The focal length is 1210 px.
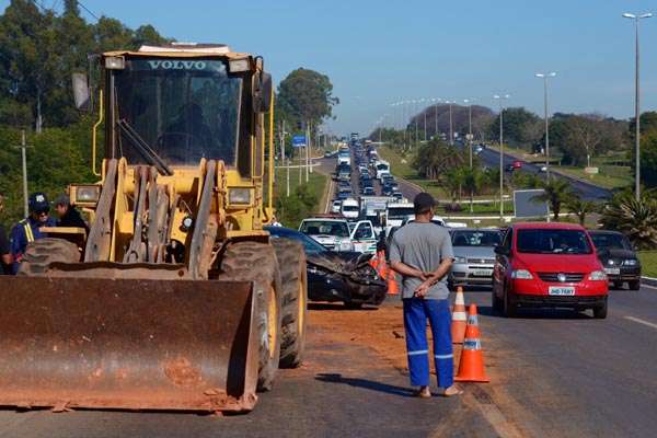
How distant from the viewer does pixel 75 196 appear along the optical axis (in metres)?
12.0

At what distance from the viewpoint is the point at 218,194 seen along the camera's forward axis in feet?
39.4

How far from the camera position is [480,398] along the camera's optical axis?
1166 centimetres

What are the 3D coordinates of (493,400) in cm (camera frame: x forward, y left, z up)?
(1155, -158, -173)

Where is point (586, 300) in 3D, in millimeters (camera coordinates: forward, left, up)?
(21375, -4564, -1444)

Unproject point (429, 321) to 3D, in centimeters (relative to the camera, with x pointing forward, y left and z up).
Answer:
(1155, -97, -98)

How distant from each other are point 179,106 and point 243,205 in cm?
155

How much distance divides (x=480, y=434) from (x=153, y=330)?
9.67 ft

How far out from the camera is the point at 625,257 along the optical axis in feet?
106

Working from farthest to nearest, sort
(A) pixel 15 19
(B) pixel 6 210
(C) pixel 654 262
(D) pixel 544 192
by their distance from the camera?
(A) pixel 15 19 > (D) pixel 544 192 > (B) pixel 6 210 > (C) pixel 654 262

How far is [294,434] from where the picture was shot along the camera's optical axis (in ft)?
31.6

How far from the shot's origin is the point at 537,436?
32.1ft

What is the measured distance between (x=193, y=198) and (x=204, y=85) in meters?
1.49

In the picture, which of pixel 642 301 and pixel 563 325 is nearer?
pixel 563 325

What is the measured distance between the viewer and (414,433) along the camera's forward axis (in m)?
9.78

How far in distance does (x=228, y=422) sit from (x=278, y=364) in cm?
234

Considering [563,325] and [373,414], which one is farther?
[563,325]

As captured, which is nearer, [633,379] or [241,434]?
[241,434]

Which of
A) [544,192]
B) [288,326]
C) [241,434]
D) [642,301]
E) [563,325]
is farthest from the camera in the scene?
[544,192]

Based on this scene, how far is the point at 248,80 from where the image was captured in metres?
13.0

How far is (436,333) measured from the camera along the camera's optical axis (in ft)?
37.7

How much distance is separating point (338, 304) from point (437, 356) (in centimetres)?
1323

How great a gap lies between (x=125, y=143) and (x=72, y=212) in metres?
1.21
